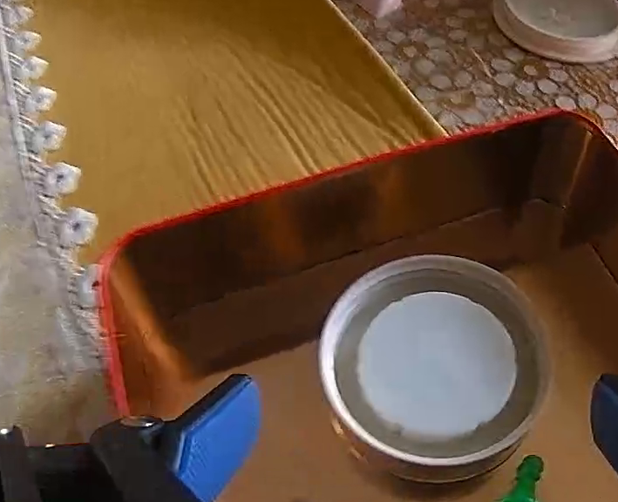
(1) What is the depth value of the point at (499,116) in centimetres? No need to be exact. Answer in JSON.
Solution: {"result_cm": 31}
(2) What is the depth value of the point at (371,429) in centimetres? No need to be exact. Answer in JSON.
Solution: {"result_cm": 20}
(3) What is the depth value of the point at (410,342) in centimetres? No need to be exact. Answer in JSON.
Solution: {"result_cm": 21}
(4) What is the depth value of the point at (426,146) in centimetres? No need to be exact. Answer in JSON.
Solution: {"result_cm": 22}
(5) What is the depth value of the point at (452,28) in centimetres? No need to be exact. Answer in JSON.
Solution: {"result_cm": 36}
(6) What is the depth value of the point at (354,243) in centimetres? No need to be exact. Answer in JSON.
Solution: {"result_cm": 25}
